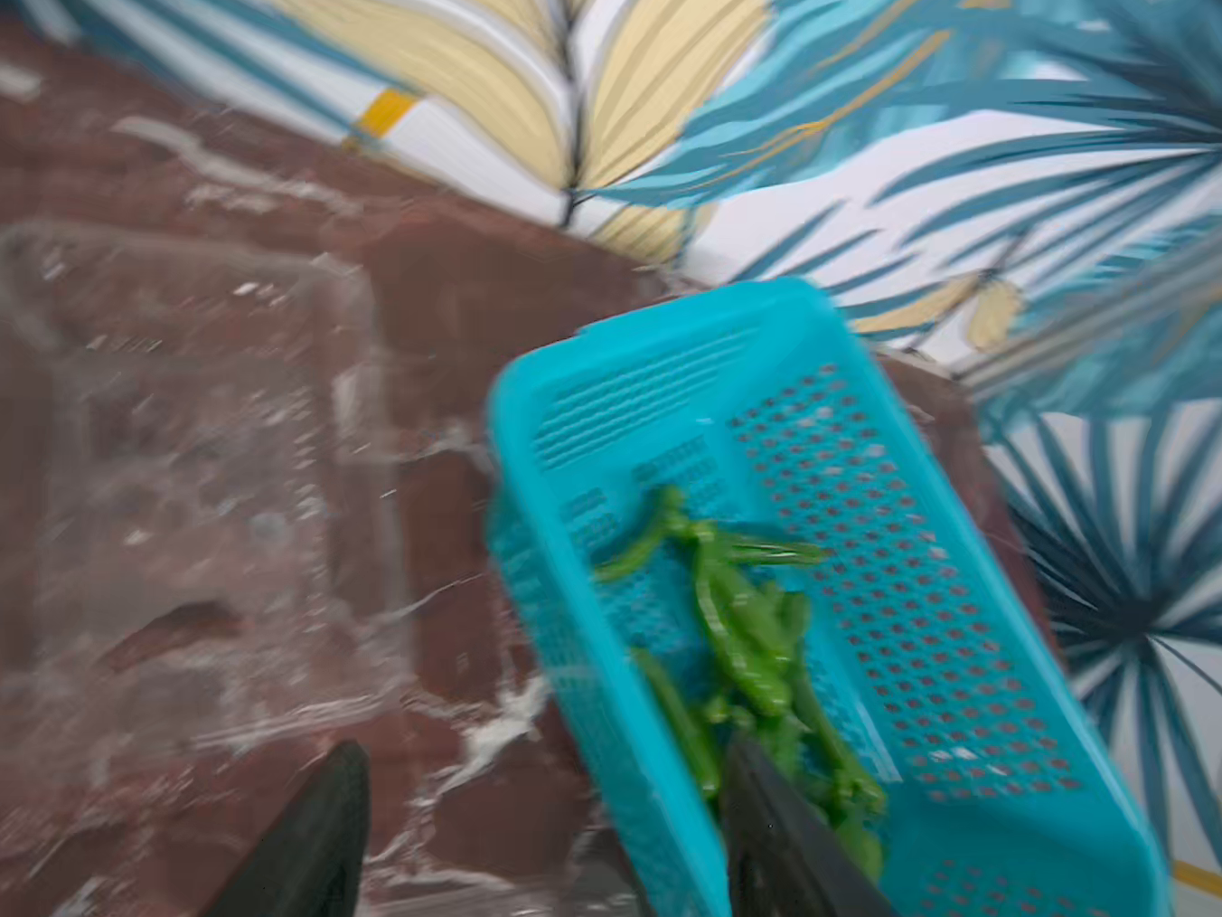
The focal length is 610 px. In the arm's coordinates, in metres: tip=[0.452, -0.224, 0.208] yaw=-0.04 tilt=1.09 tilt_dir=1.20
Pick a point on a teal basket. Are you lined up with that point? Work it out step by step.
Teal basket: pixel (728, 393)
Going straight down, the gripper lands at: (288, 779)
Error right in the image: about 0.238 m
Error up in the image: about 0.217 m
Image right, in the arm's axes = (cos(yaw), sin(yaw)) = (cos(-0.04), sin(-0.04)) = (0.999, -0.040)
Image up, in the arm's axes = (-sin(yaw), cos(yaw)) = (0.040, 0.999)
Move = error right * image right + error up * image up = 0.238 * (0.999, -0.040) + 0.217 * (0.040, 0.999) = (0.246, 0.207) m
Target = tip + move = (0.452, -0.224) + (0.246, 0.207) = (0.698, -0.017) m
Distance to move = sqrt(0.246^2 + 0.207^2) = 0.322 m
Lined up (within 0.02 m)? 0.322 >= 0.02, so no
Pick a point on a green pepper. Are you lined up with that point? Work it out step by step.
Green pepper: pixel (752, 673)
Going straight down, the gripper lands at: (288, 779)
Error right in the image: about 0.218 m
Error up in the image: about 0.047 m
Image right, in the arm's axes = (cos(yaw), sin(yaw)) = (cos(-0.04), sin(-0.04)) = (0.999, -0.040)
Image up, in the arm's axes = (-sin(yaw), cos(yaw)) = (0.040, 0.999)
Move = error right * image right + error up * image up = 0.218 * (0.999, -0.040) + 0.047 * (0.040, 0.999) = (0.220, 0.038) m
Target = tip + move = (0.452, -0.224) + (0.220, 0.038) = (0.672, -0.186) m
Distance to move = sqrt(0.220^2 + 0.038^2) = 0.223 m
Lined up (within 0.02 m)? 0.223 >= 0.02, so no
